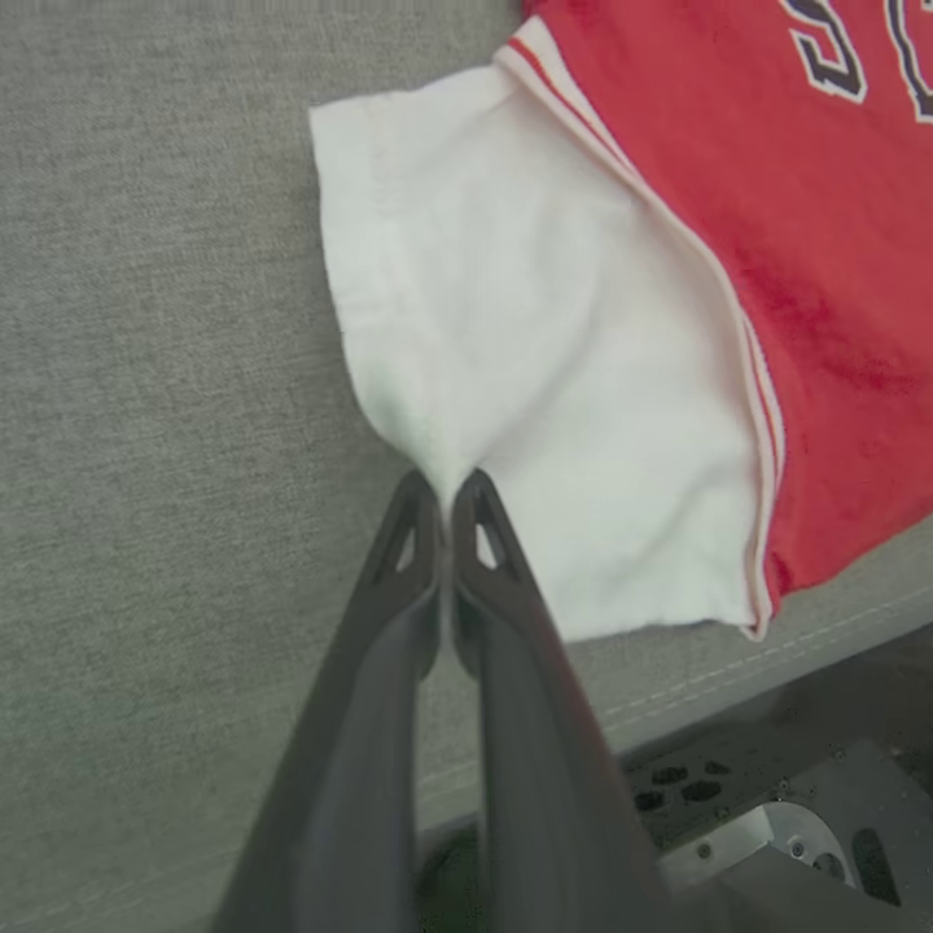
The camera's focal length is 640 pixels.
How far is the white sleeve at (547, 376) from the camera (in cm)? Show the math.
Real size ≈ 13.9 cm
Edge pixels: (479, 69), (605, 634)
Apparent size = √((605 − 479)² + (634 − 69)²) = 579 px
Depth = focal length × real size / apparent size = 640 × 13.9 / 579 = 15.4 cm
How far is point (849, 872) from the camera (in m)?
0.361
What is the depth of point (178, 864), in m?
0.127
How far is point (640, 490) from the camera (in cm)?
15.1
